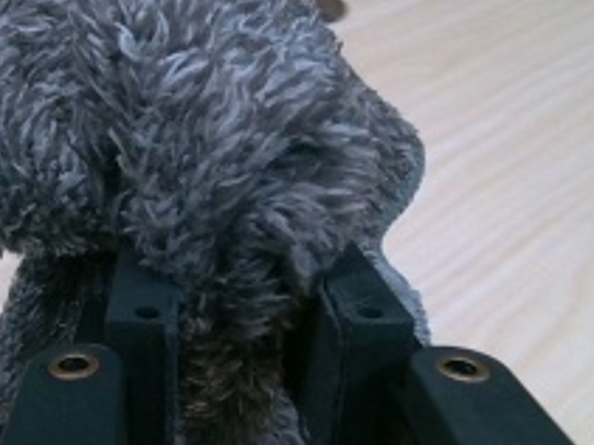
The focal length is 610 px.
measured distance the sock at column 175, row 170 to the point at column 88, row 159:
0.5 in
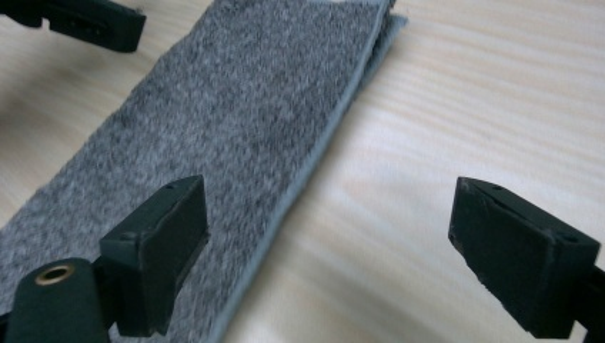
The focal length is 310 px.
measured distance the folded layers at column 307, row 129 to the point at column 440, row 145:
2.7 in
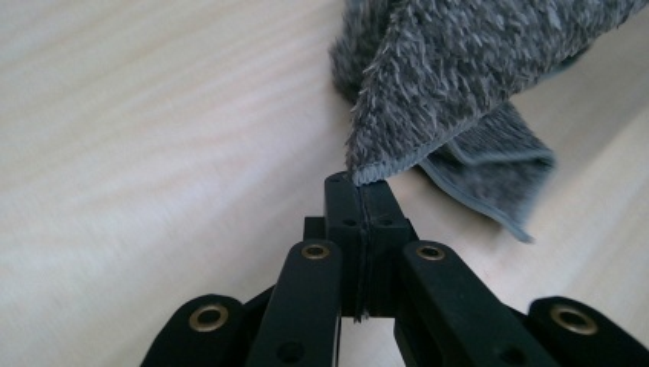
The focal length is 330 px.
measured distance the bench at column 153, row 153 to the point at column 218, row 282:
2.6 in
